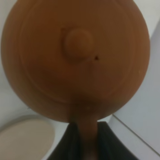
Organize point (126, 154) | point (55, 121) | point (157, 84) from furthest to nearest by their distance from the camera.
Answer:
1. point (157, 84)
2. point (55, 121)
3. point (126, 154)

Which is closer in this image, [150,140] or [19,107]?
[19,107]

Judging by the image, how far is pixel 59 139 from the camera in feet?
1.13

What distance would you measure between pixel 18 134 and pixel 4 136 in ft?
0.06

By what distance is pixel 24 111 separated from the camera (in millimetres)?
259

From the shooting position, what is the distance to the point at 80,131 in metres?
0.10

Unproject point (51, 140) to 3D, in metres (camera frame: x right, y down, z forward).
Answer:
(-0.046, 0.097, 0.323)

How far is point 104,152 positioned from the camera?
0.289 feet

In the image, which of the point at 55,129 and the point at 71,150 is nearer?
the point at 71,150

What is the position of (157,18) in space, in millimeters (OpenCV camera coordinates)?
(135, -108, 358)

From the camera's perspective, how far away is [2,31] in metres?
0.19

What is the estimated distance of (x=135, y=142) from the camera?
0.43 metres

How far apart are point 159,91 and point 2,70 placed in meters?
0.30

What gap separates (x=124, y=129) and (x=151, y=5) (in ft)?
0.84

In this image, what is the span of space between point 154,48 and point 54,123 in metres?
0.25

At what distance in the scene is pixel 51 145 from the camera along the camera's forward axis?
0.33 m

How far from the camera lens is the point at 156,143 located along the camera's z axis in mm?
400

